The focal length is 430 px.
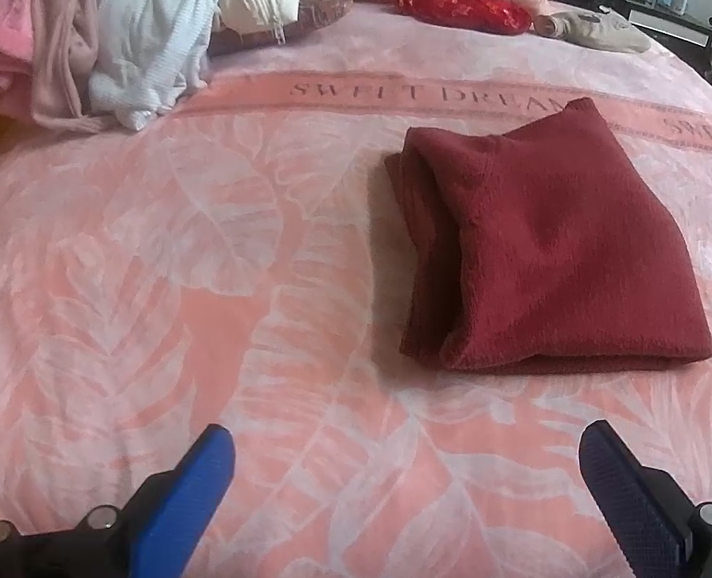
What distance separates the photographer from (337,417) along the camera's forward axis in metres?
0.28

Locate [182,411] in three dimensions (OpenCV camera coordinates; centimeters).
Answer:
(-12.7, 8.6, 28.3)

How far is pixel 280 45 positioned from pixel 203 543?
0.79 metres

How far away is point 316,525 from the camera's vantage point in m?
0.23

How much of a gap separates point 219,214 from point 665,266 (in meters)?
0.40

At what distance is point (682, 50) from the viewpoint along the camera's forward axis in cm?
128.6

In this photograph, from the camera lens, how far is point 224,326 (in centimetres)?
32.8

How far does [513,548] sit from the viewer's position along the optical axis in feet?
0.68

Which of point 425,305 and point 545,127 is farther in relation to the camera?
point 545,127

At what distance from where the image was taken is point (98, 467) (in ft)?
0.83

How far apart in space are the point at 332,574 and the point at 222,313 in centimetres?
21.3

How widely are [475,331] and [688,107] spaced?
715 millimetres

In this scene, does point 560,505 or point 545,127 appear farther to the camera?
point 545,127

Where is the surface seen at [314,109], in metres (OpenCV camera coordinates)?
(-0.059, -0.237, 0.534)

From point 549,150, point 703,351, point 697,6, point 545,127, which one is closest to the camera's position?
point 703,351

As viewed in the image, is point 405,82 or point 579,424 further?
point 405,82

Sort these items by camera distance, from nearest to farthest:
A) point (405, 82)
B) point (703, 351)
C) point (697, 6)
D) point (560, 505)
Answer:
point (560, 505) < point (703, 351) < point (405, 82) < point (697, 6)

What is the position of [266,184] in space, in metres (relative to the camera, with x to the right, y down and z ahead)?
(-0.094, -0.108, 0.434)

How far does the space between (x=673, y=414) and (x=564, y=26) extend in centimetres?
85.2

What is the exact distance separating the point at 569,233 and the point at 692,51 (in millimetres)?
1971

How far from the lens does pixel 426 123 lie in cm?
49.6

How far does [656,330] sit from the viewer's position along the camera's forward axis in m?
0.26

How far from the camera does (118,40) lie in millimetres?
525
